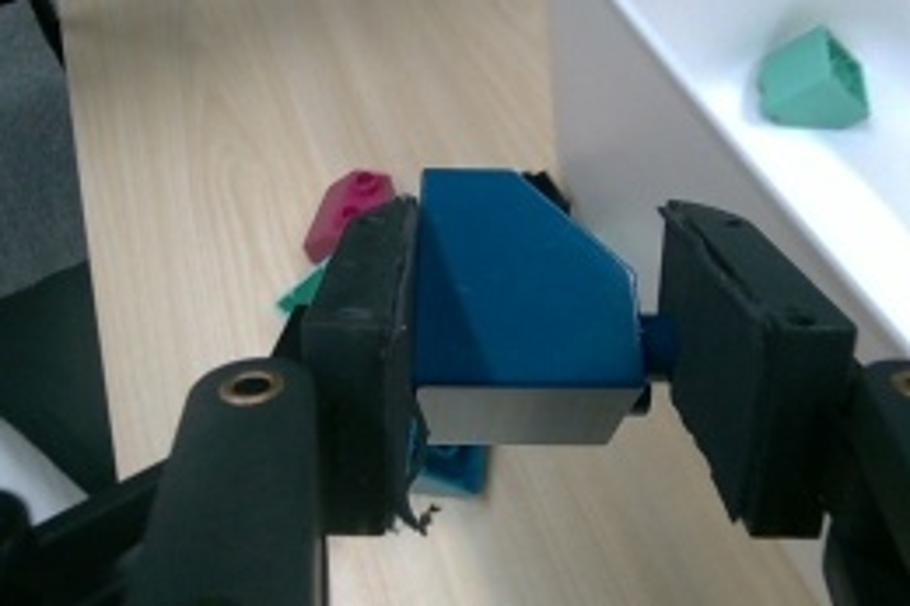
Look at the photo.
### I'd like to know the width of the green block located at [813, 92]. Give it in meters.
0.040 m wide.

### At what distance from the camera does the green block located at [813, 92] appear in meters?
Approximately 0.310 m.

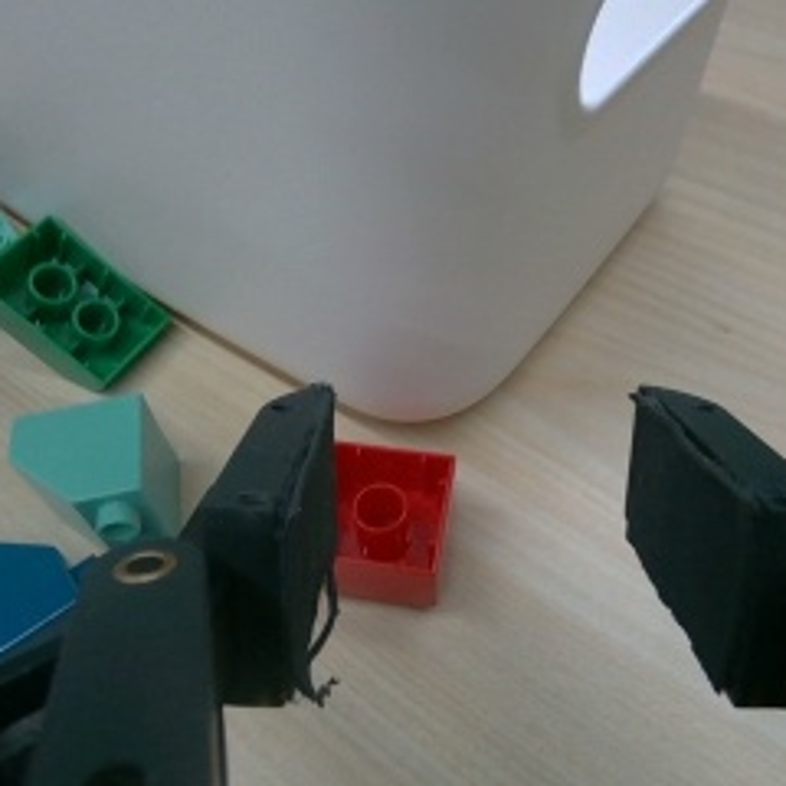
### At what distance from the camera does the red building block located at [391, 483] appear in meters?
Approximately 0.178 m.

